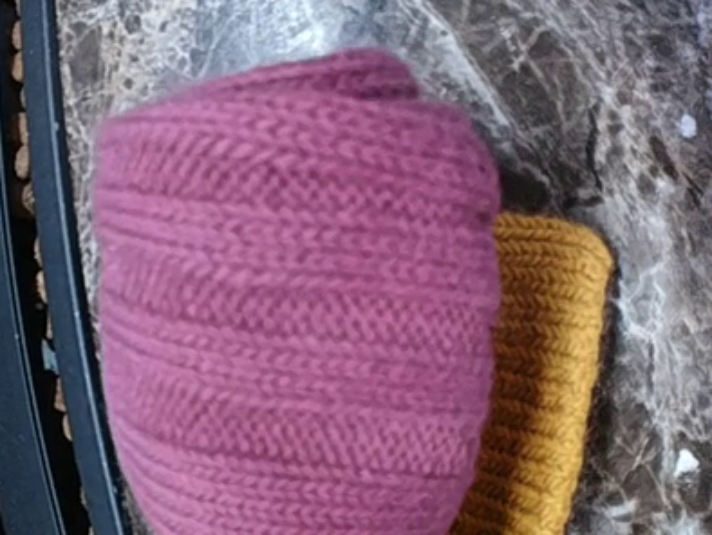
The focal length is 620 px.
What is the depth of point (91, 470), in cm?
11.8
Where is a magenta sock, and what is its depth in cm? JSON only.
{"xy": [300, 279], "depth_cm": 5.1}
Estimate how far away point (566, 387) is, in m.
0.073
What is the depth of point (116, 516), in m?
0.117
